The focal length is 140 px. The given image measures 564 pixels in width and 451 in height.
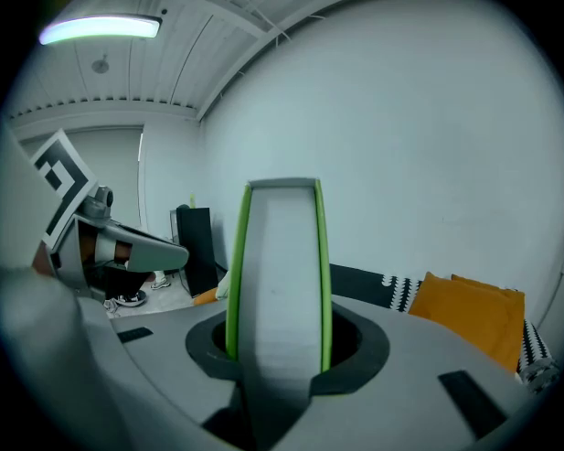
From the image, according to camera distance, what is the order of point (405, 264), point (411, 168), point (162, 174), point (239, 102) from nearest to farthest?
1. point (411, 168)
2. point (405, 264)
3. point (239, 102)
4. point (162, 174)

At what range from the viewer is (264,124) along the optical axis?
1.05 m

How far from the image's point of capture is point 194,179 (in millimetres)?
2164

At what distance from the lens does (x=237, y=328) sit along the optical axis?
2.59 inches

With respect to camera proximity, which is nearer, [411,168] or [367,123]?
[411,168]

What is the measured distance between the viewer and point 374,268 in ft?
2.01

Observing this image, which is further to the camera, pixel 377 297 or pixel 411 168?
pixel 377 297

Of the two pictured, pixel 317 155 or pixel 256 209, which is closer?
pixel 256 209

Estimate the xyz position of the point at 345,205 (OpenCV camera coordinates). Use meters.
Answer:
(0.340, -0.107, 0.689)

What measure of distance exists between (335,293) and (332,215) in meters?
0.44

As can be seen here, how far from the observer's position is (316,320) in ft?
0.21

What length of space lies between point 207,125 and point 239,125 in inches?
44.99

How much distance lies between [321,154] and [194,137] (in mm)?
2569

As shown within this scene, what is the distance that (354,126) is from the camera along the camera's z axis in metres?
0.59

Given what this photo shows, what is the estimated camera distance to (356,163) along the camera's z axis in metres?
0.62

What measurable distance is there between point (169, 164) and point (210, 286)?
2.07 metres

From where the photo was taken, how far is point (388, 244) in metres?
0.56

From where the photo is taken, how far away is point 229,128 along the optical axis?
145.3 cm

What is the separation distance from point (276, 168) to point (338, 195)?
0.54 metres

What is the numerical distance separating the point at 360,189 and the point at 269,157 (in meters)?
0.76

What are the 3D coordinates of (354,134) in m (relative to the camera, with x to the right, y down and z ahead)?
(0.379, -0.486, 0.600)

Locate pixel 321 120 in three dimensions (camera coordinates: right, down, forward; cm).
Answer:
(23.7, -65.0, 71.2)

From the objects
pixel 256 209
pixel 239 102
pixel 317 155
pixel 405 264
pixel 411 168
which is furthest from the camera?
pixel 239 102
